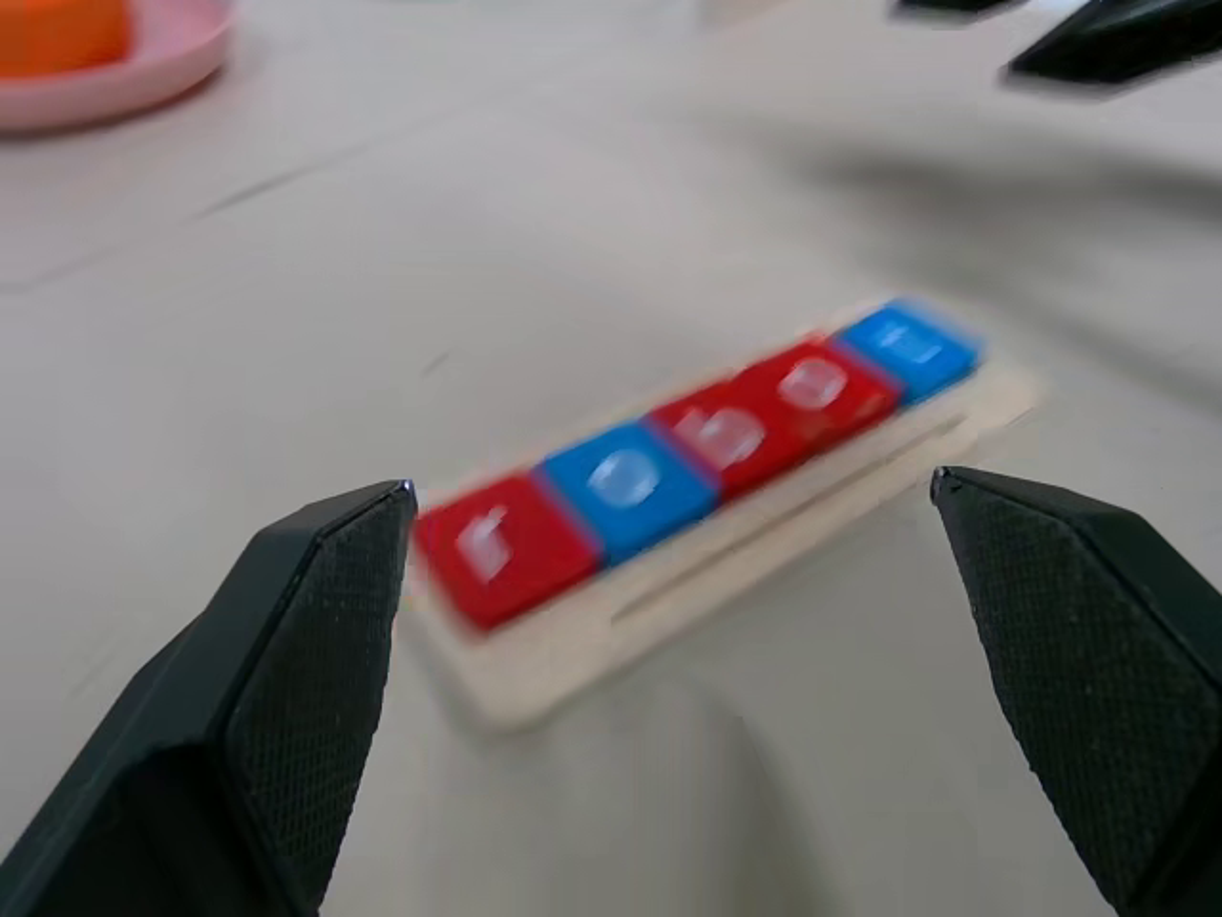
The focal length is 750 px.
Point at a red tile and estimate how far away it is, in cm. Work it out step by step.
Position in the image: (503, 549)
Endpoints: (438, 583), (563, 513)
Apparent size = √((563 - 438)² + (583 - 513)²) = 143 px
Actual size ≈ 3.0 cm
Distance = focal length · actual size / apparent size = 750 · 3.0 / 143 = 15.7 cm
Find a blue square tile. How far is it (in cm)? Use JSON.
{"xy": [625, 478], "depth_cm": 17.1}
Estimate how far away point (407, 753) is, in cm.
12.9
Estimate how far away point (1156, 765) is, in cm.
6.2
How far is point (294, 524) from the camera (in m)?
0.080
